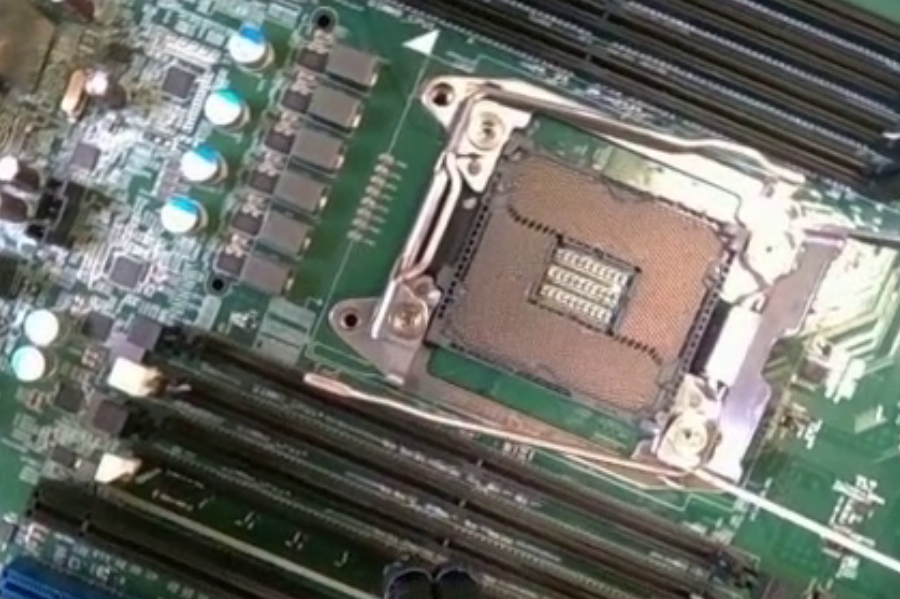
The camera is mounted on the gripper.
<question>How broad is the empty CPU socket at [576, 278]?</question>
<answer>Approximately 57 mm.</answer>
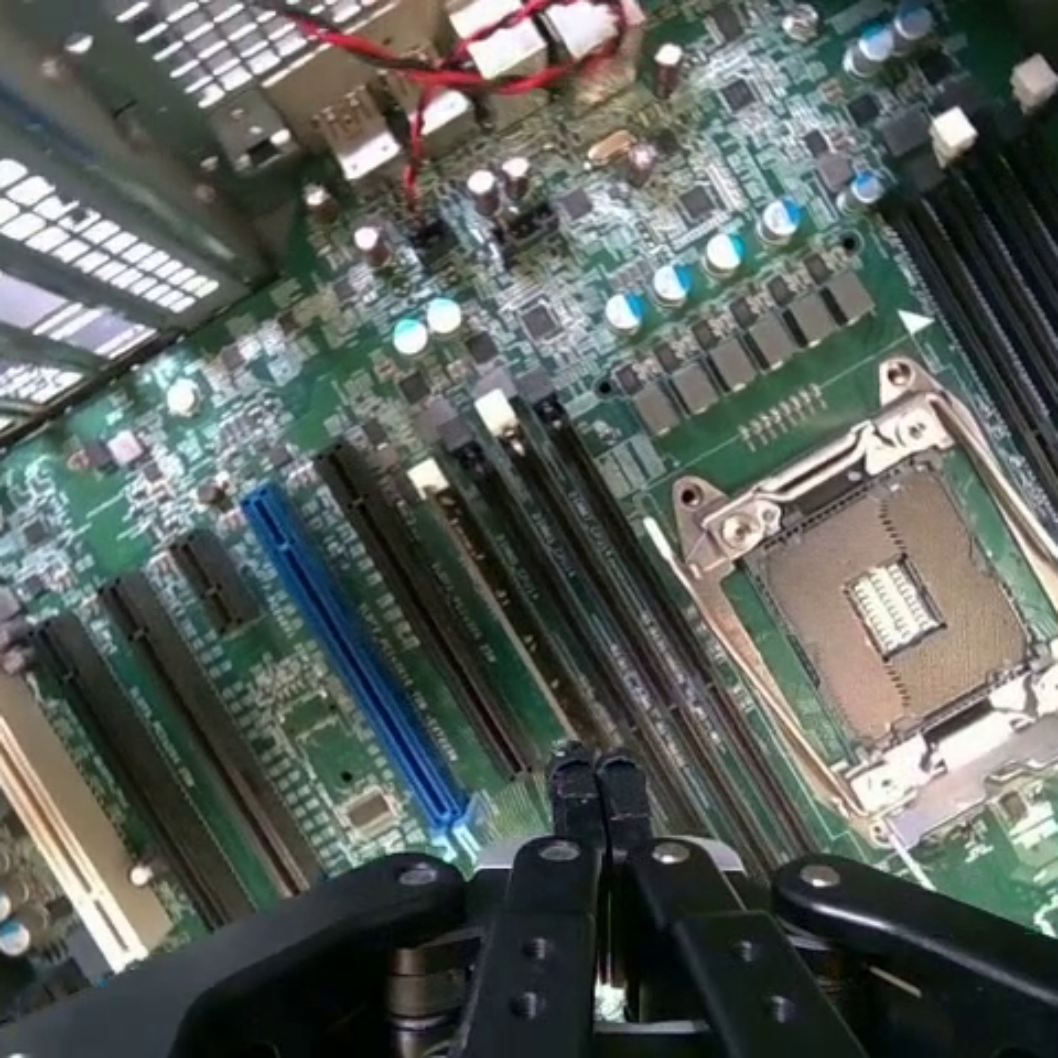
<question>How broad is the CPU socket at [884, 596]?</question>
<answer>Approximately 78 mm.</answer>
